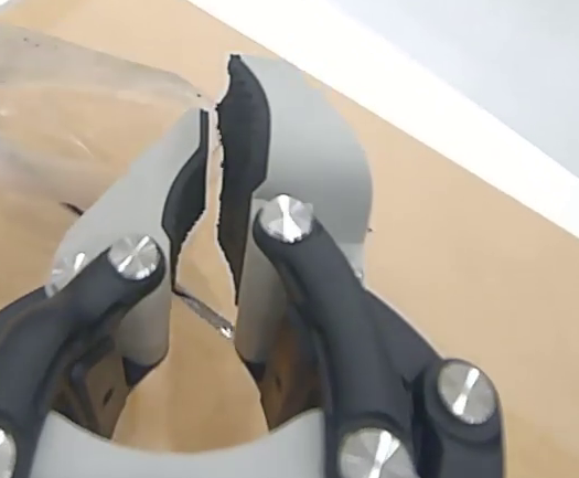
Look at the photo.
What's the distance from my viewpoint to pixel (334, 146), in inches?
It's about 4.0 inches away.
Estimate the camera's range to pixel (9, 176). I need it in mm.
Roughly 173 millimetres from the viewpoint.
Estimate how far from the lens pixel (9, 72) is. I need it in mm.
It's 188 millimetres away.
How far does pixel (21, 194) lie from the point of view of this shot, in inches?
The depth is 6.8 inches.
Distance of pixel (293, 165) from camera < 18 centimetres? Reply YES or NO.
YES
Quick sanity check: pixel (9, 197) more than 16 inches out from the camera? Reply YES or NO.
NO
